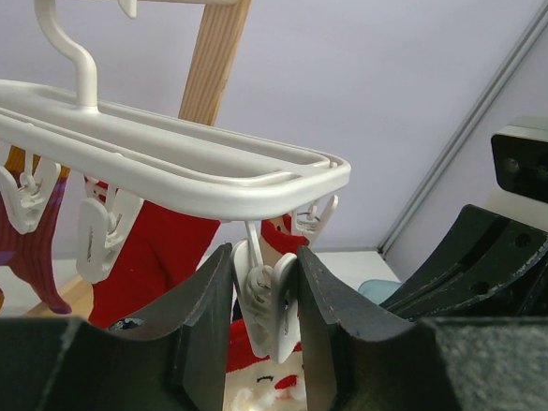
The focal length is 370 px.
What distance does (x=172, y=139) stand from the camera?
0.202m

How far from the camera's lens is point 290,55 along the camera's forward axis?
65.3 cm

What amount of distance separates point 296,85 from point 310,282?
0.645 meters

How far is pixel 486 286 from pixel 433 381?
0.550ft

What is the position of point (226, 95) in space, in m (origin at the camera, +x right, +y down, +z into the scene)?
(-0.090, -0.193, 0.653)

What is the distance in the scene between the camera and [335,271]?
1002 millimetres

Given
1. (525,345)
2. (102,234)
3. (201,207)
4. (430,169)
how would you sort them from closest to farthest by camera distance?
(525,345) < (201,207) < (102,234) < (430,169)

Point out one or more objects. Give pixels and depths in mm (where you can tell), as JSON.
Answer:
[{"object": "white hanger", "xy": [201, 168]}, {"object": "white clip", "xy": [265, 304], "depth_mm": 137}]

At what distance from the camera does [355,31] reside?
0.679 meters

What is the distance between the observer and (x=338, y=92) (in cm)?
74.6

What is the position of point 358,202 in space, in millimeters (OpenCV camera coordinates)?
(225, -2, 1002)

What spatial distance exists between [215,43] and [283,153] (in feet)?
0.726

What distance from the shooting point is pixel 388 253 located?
1.192 meters

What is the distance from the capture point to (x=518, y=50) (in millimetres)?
892

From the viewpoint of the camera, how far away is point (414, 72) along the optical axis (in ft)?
2.628

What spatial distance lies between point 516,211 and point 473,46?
79.2 centimetres

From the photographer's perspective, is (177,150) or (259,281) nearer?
(259,281)

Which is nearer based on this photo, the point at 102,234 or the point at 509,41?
the point at 102,234
